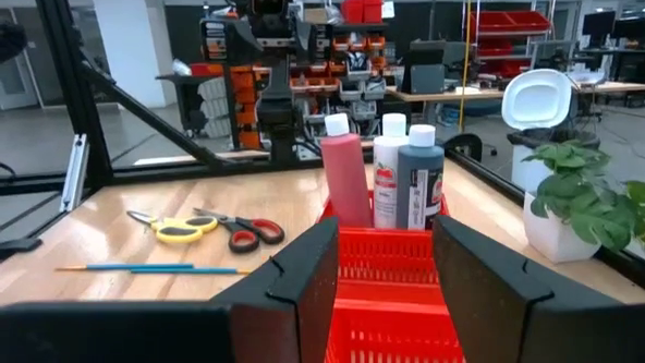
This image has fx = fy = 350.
For the jaws to point directly at the scissors at (251, 230), the camera frame direction is down.
With the gripper as reference, the scissors at (251, 230) sits to the left.
The along-axis distance from the fingertips to the scissors at (251, 230) works out to 33.1 cm.
